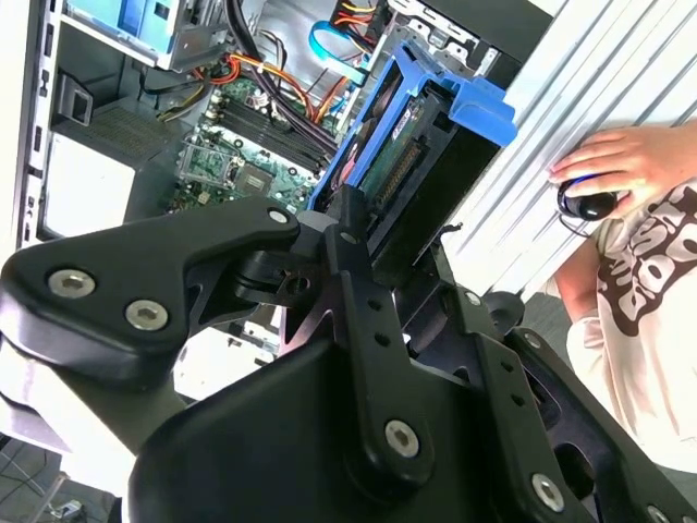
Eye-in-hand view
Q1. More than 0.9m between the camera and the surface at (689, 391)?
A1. No.

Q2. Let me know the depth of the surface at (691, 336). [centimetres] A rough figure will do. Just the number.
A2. 55

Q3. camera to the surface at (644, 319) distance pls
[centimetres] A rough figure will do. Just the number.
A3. 63

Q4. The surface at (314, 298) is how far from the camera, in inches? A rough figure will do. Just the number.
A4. 5

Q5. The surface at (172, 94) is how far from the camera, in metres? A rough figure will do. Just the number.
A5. 0.52

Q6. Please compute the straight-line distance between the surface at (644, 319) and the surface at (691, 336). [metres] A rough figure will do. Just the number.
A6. 0.08

